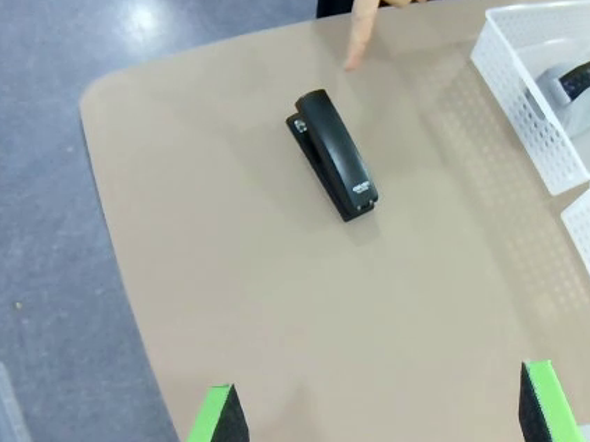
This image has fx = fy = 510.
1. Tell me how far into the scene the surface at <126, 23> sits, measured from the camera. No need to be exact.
164 centimetres.
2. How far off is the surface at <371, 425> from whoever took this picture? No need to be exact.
41 centimetres.
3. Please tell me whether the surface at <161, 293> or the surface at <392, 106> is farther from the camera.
The surface at <392, 106>.
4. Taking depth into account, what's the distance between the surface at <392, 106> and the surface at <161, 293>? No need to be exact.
30 centimetres.
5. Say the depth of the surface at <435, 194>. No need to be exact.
49 centimetres.
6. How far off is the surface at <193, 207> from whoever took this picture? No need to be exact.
46 centimetres.
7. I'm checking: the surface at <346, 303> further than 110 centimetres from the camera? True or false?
False.
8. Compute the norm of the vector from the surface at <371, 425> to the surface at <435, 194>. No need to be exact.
23 centimetres.
